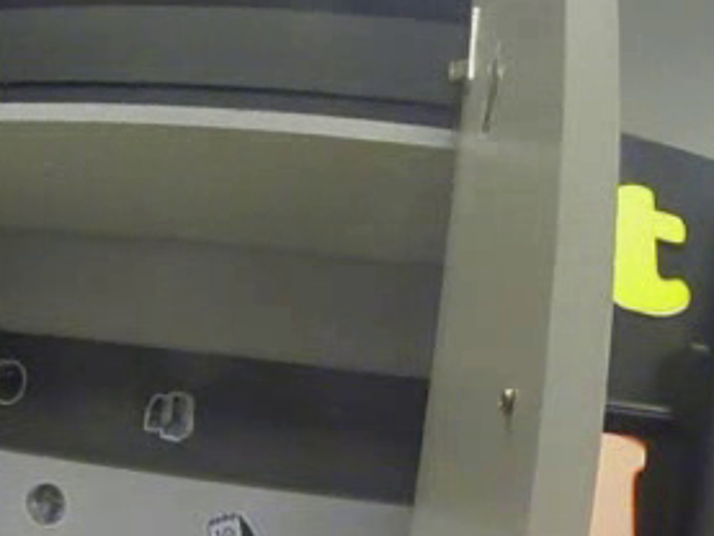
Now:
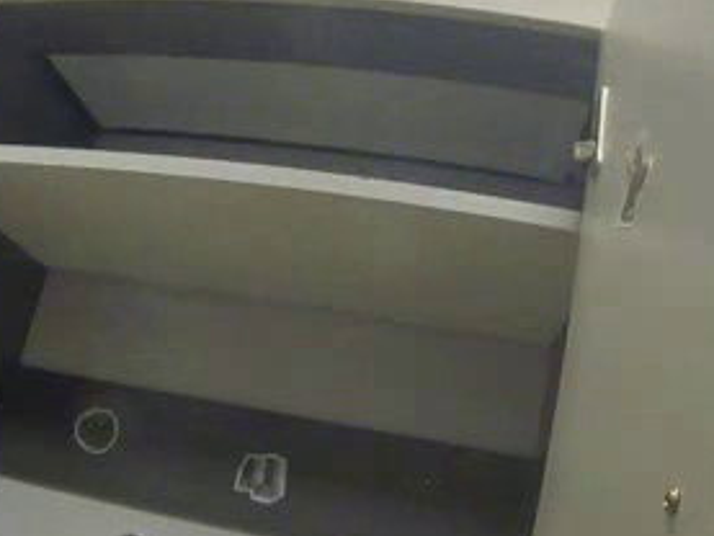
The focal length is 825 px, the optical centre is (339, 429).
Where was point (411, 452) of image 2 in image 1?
[313, 384]
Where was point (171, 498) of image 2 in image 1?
[83, 444]
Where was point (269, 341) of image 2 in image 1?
[166, 282]
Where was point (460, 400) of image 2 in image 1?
[355, 326]
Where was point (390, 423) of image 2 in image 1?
[290, 357]
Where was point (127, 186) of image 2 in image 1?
[8, 137]
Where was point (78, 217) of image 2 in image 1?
out of view
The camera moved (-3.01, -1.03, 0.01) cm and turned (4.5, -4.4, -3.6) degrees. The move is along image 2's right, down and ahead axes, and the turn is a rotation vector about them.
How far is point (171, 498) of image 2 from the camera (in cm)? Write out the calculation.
Same point in image 1: (83, 444)
Lens distortion: too large to triangulate
Depth by eye ≈ 76.8 cm
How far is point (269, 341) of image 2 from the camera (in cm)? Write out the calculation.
Same point in image 1: (166, 282)
Lens distortion: too large to triangulate
Depth by eye ≈ 79.6 cm
